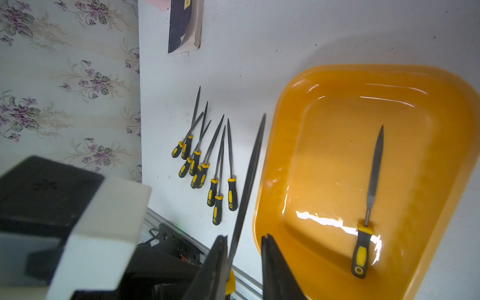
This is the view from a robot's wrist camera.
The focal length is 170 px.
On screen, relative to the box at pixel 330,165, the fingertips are lower.
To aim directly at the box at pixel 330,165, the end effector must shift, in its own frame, down.
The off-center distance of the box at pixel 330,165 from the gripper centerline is 12.3 centimetres right.
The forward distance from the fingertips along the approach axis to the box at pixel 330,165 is 13.8 centimetres.
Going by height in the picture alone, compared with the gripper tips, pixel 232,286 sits lower.
